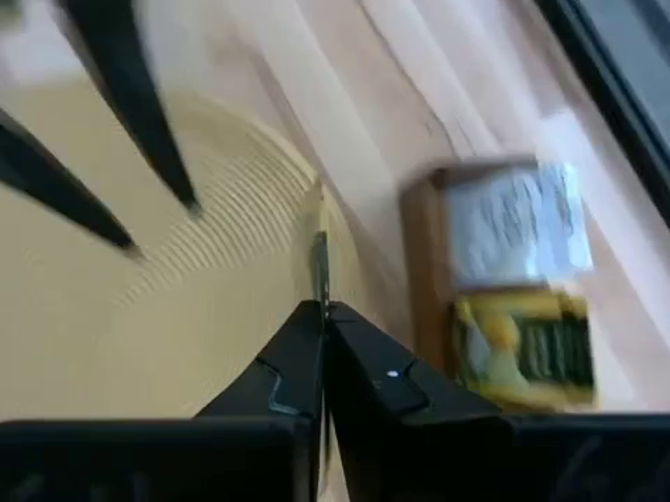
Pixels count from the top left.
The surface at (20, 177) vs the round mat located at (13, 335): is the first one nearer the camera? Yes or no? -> yes
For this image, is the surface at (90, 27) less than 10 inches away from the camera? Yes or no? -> yes
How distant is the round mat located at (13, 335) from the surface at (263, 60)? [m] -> roughly 0.270 meters
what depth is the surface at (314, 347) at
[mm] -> roughly 81 millimeters
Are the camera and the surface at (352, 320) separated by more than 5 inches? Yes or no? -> no
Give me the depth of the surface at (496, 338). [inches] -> roughly 11.9 inches
